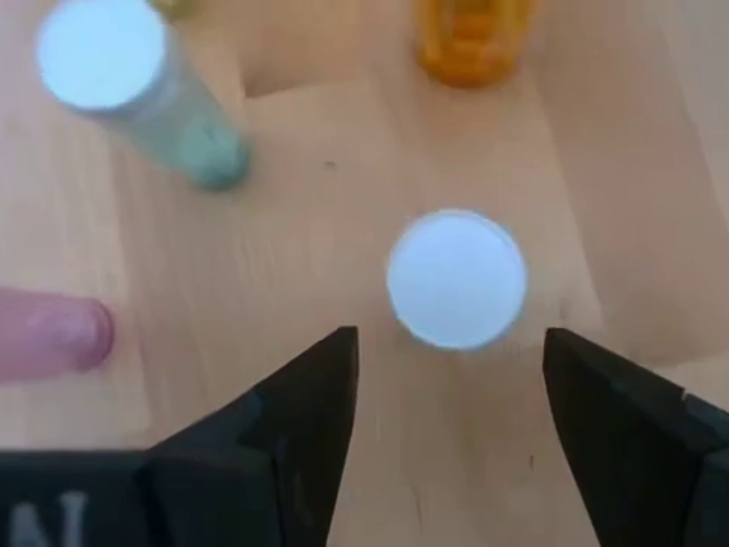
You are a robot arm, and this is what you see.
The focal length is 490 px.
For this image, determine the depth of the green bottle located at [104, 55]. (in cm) It's 10.5 centimeters away.
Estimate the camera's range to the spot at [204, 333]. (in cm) I'd say 15.9 centimeters.
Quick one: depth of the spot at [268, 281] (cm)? Depth: 16.0 centimeters.
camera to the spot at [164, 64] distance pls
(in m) 0.105 meters from the camera.
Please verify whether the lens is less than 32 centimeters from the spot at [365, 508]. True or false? True.
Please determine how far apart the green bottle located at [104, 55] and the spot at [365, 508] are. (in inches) Roughly 5.2 inches.
